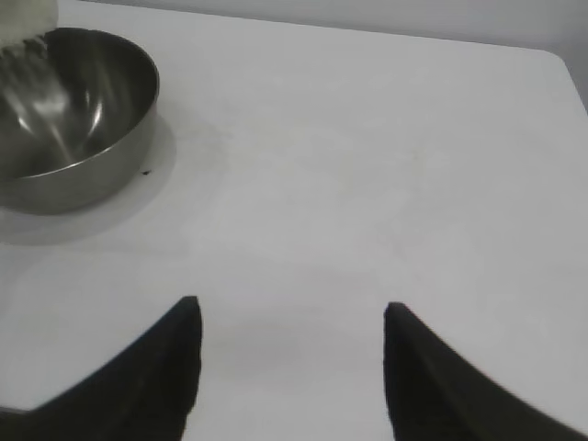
which of the point at (186,29) and the point at (44,253) does the camera see from farther away
point at (186,29)
which of the point at (525,225) and the point at (449,81) does the camera see from farther away
point at (449,81)
which of the point at (340,342) and the point at (18,131) does the camera see from farther away
point at (18,131)
